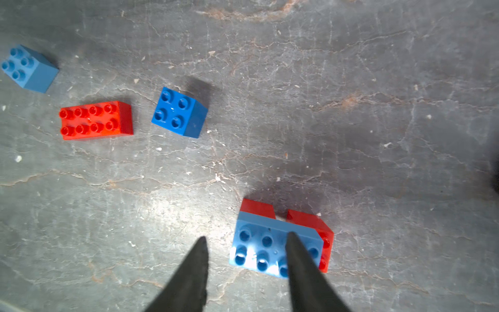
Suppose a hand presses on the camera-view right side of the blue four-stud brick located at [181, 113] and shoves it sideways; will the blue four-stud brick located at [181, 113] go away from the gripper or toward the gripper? away from the gripper
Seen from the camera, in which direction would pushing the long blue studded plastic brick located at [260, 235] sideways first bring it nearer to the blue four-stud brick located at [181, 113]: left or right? left
